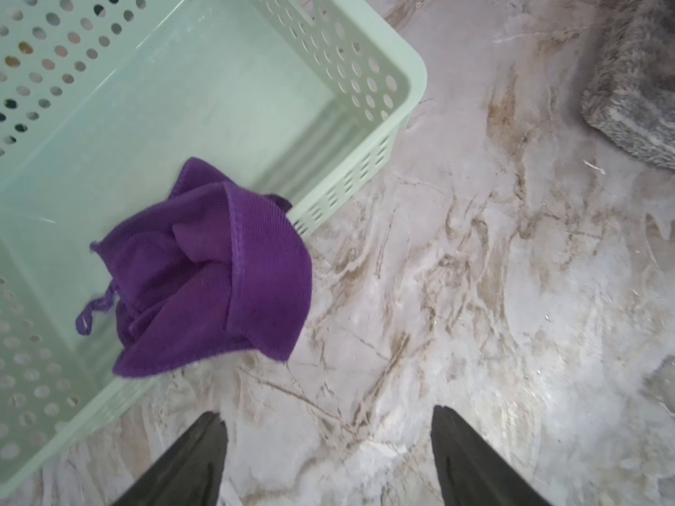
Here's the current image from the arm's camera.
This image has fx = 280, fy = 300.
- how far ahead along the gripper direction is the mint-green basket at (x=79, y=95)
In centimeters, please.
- About 22.9 cm
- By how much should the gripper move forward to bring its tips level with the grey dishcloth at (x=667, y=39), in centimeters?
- About 16.8 cm
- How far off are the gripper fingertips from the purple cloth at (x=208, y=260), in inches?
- About 4.5 in
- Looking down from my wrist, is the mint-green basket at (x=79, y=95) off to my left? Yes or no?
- Yes
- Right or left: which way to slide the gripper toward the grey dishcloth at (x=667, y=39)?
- Right
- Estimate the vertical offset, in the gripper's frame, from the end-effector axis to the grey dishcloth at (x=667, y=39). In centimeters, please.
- Up: 12.6 cm
